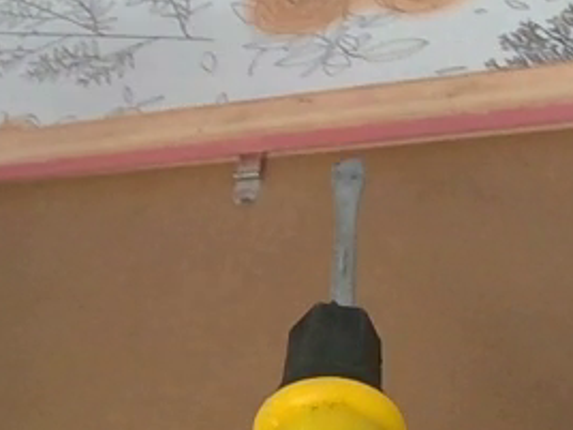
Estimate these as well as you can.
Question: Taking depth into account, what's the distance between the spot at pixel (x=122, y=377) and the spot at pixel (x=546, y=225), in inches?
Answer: approx. 5 inches

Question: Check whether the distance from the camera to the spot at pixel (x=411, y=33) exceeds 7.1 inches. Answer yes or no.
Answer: yes

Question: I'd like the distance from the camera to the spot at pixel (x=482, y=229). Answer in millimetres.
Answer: approx. 237 millimetres

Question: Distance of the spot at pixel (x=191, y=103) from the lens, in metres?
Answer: approx. 0.32 metres

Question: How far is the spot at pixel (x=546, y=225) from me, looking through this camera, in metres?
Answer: approx. 0.23 metres

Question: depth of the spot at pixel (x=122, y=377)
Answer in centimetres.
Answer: approx. 24 centimetres

